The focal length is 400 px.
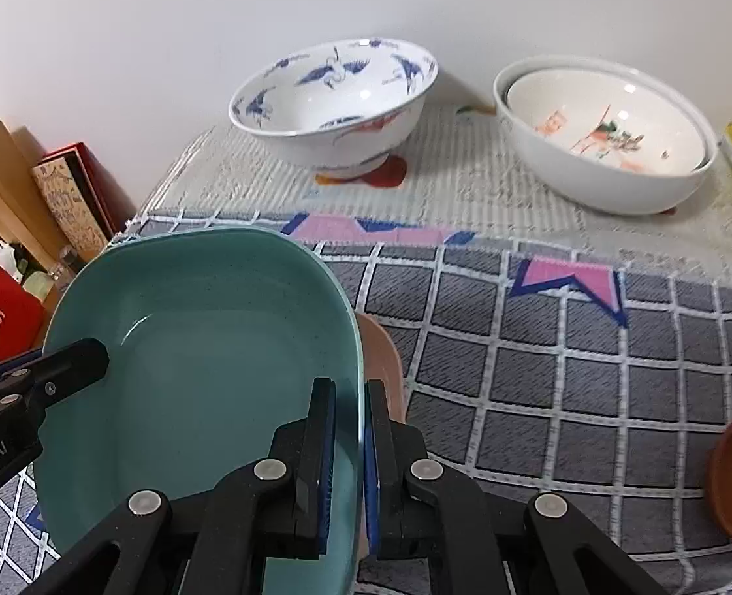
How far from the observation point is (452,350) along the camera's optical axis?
0.231 meters

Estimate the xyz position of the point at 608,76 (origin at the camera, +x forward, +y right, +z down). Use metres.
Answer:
(0.297, 0.240, -0.212)

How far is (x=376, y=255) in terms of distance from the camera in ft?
0.865

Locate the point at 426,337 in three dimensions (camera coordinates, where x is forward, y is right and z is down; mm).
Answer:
(238, 36, 24)

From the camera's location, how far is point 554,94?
0.318 meters

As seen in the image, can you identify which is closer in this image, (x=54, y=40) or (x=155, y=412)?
(x=155, y=412)

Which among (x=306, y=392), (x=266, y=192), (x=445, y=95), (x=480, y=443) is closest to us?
(x=306, y=392)

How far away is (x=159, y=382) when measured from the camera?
143 mm

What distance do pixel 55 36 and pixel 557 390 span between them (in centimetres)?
73.5

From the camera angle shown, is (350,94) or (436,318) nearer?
(436,318)

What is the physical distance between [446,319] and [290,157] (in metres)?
0.170

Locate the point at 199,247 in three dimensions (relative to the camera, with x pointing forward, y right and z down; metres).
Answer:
(0.143, -0.063, -0.019)

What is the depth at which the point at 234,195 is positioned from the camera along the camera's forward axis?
360 millimetres

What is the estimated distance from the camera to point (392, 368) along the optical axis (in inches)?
7.49

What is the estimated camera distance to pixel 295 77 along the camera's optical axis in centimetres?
36.0

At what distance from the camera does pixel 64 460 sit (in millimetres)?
123

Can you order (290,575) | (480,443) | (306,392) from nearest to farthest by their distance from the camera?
(290,575), (306,392), (480,443)

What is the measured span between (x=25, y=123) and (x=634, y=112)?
0.948 m

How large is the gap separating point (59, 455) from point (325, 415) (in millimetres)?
128

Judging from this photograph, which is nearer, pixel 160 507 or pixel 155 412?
pixel 160 507

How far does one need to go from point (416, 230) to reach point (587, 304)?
0.128m

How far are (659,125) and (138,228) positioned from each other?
0.512m

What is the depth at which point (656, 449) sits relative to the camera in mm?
171
